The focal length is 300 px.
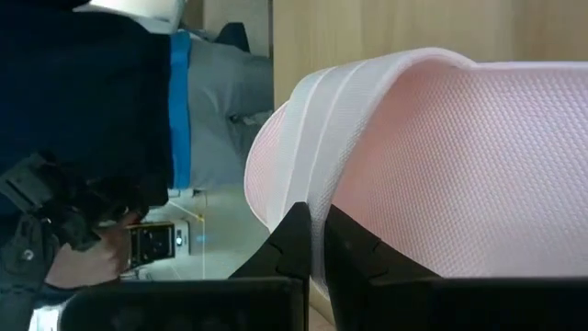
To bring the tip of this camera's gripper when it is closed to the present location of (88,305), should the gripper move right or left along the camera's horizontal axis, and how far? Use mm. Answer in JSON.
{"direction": "left", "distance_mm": 35}

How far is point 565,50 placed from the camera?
8.74 inches

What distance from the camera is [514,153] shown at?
0.11 metres

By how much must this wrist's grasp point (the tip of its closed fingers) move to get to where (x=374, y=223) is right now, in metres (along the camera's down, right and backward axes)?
(0.011, 0.029, -0.036)

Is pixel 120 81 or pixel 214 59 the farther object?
pixel 214 59

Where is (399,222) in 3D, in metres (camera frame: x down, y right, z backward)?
(0.028, 0.051, -0.142)

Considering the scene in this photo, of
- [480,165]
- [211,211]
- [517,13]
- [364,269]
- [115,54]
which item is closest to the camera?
[364,269]

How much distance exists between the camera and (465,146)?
124 mm

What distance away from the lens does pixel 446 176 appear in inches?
5.09

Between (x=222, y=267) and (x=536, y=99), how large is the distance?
3.37 metres

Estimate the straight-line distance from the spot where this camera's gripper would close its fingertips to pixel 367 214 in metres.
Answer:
0.05

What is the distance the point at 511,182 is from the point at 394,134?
50 millimetres

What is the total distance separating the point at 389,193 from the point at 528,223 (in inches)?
2.15

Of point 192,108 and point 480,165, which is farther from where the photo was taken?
point 192,108

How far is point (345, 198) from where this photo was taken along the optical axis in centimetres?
14.6

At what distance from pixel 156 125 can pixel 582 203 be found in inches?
29.45

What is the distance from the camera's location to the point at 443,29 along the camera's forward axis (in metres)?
0.30

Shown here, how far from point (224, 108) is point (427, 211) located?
28.97 inches

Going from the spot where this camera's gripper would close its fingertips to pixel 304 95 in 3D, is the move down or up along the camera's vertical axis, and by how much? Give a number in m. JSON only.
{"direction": "up", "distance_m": 0.049}

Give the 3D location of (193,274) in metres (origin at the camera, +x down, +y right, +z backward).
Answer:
(1.381, -1.237, -3.708)

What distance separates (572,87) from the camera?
0.10 meters

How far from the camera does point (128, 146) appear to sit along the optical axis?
2.201 ft

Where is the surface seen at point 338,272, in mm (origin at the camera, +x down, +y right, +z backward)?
(29, 12, -79)

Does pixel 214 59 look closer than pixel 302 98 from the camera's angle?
No

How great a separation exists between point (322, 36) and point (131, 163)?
0.60 meters

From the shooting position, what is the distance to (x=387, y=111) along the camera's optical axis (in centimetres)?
13.8

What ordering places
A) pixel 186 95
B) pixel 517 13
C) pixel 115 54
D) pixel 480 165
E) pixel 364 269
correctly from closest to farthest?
1. pixel 364 269
2. pixel 480 165
3. pixel 517 13
4. pixel 115 54
5. pixel 186 95
